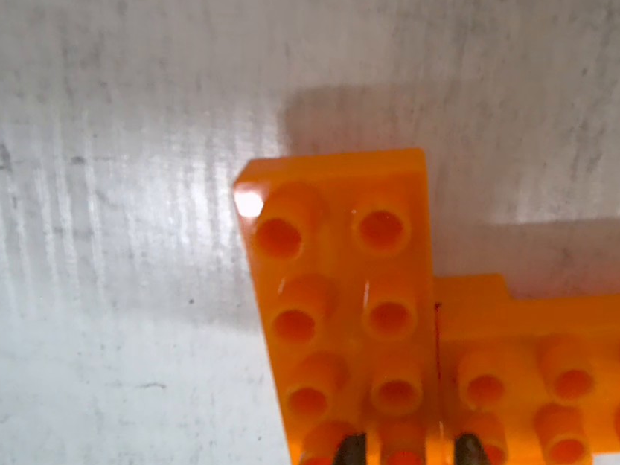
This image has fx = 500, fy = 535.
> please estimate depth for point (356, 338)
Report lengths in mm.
It's roughly 92 mm from the lens.
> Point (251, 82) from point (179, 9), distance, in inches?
Just about 0.7 in.
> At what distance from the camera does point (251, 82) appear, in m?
Estimated at 0.099 m.
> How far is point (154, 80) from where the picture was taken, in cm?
10.2 cm.
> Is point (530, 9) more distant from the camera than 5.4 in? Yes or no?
No.
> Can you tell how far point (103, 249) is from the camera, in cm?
Point (103, 249) sits about 11.9 cm away.
